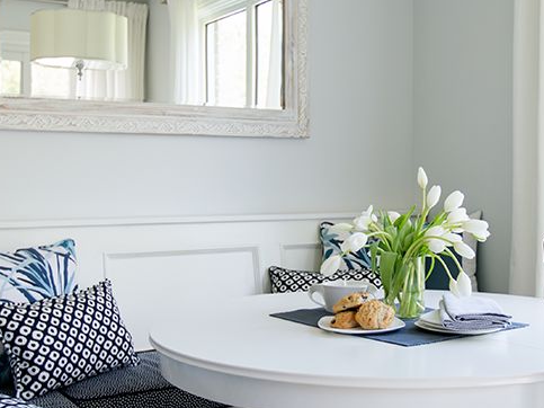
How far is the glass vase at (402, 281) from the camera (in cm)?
203.9
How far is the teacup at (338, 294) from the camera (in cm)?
205.1
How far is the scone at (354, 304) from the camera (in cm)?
194.4
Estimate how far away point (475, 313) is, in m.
1.999
